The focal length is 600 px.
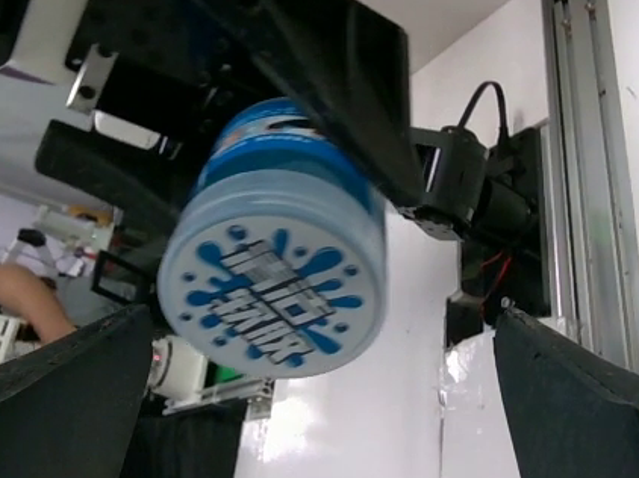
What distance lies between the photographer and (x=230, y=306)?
0.171m

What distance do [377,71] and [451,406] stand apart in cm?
43.1

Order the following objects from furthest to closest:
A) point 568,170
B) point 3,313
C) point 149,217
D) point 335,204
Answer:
1. point 3,313
2. point 568,170
3. point 149,217
4. point 335,204

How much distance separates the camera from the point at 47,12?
0.683 feet

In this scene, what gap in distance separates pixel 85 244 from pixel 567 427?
9.122ft

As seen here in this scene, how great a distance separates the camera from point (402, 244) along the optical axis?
2.401 feet

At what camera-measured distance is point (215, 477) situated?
3.392ft

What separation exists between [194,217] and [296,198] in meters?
0.028

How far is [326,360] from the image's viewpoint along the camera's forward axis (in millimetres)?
182

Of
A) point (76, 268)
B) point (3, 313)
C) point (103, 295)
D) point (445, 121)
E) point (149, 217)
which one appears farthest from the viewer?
point (76, 268)

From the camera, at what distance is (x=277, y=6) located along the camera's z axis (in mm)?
185

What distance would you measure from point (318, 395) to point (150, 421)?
44.1 cm

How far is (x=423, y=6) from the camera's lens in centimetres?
72.4

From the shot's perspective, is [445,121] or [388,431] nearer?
[388,431]

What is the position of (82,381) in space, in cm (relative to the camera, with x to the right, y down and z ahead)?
(-4.4, 2.7, 11.2)

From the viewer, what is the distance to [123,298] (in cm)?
228.3

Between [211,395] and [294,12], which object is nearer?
[294,12]

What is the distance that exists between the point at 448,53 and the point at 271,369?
2.227ft

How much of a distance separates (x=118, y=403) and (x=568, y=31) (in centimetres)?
64.1

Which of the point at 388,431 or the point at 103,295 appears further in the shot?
the point at 103,295

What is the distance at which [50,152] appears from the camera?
0.226 meters

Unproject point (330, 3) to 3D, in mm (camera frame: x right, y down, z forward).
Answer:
(4, -83, 209)

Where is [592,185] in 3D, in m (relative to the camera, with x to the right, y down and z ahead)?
(0.246, -0.048, 0.523)
